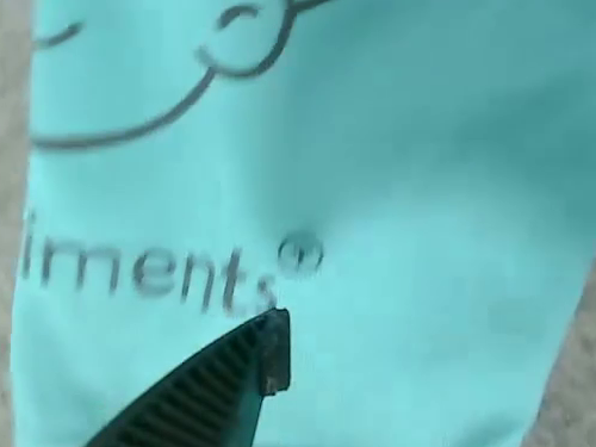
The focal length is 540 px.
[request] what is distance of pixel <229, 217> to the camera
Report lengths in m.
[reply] The depth is 0.165 metres.
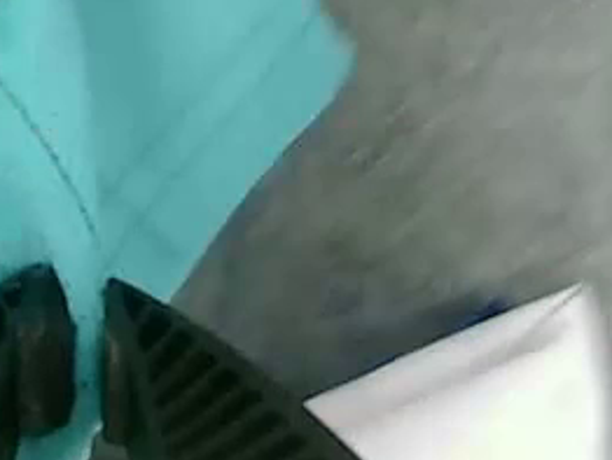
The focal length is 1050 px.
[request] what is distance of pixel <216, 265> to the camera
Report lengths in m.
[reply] The depth is 0.232 metres.
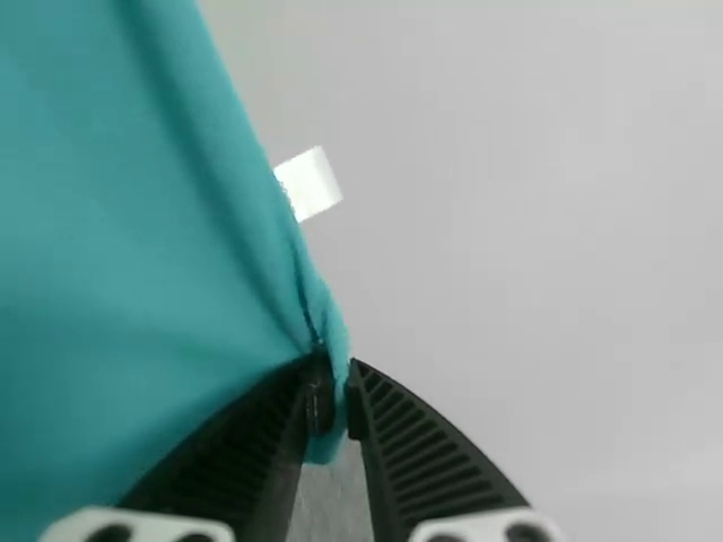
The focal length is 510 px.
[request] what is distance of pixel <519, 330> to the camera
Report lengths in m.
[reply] The depth is 0.283 metres.
